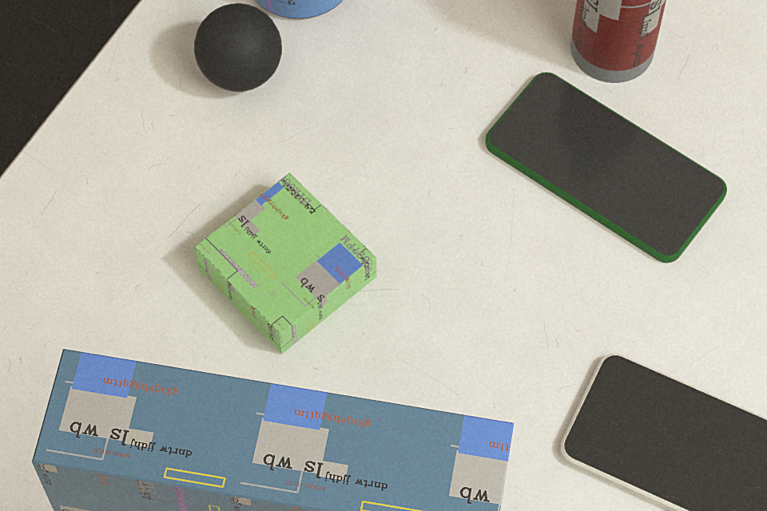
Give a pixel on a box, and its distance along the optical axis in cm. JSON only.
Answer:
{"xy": [285, 262], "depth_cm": 118.5}

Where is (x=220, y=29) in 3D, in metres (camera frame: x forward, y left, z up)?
(1.230, 0.103, 0.143)

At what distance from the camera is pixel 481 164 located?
124.9 centimetres

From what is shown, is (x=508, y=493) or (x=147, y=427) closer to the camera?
(x=147, y=427)

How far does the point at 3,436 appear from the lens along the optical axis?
116.4cm

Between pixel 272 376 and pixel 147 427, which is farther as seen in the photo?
pixel 272 376

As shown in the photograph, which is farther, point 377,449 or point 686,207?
point 686,207

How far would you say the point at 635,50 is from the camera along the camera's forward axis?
1.245 m

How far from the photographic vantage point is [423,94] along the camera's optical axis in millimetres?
1272

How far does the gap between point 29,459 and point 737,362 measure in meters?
0.431

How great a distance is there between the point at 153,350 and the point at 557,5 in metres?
0.361

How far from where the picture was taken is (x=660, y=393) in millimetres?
1168

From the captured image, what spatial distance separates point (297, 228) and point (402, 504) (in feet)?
1.326

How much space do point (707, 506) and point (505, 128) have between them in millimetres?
279

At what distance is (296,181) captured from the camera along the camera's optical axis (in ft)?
3.971

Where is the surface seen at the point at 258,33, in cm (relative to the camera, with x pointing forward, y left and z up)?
(123.2, 7.9, 14.1)

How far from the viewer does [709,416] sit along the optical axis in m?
1.161

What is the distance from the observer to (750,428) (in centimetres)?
115.7
